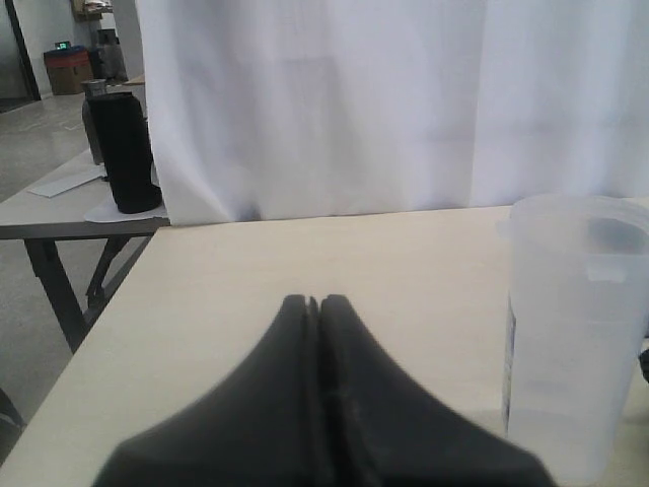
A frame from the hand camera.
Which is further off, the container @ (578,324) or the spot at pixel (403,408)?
The container @ (578,324), it's more distant.
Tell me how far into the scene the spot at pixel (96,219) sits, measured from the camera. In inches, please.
Around 31.8 inches.
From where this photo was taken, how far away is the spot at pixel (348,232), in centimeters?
Roughly 67.8 centimeters from the viewpoint.
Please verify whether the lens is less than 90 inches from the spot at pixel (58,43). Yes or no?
no
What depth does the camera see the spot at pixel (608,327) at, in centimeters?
Roughly 26.4 centimeters from the viewpoint.
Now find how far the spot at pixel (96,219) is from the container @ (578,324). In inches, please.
~29.0 inches
